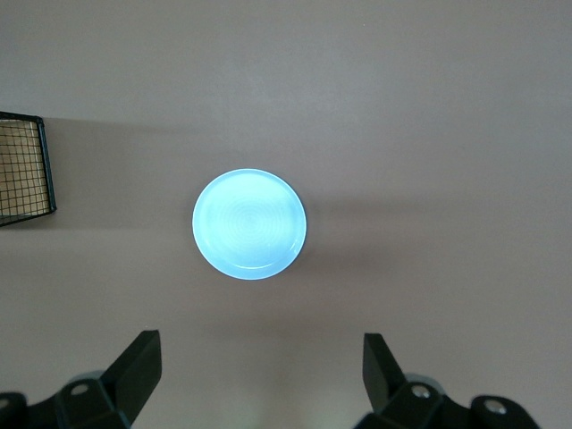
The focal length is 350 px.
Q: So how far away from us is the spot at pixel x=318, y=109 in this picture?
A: It's about 0.536 m away.
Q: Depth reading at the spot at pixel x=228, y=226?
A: Maybe 0.580 m.
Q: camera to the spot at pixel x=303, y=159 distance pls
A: Looks like 0.553 m.
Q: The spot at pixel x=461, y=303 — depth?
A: Around 0.592 m.
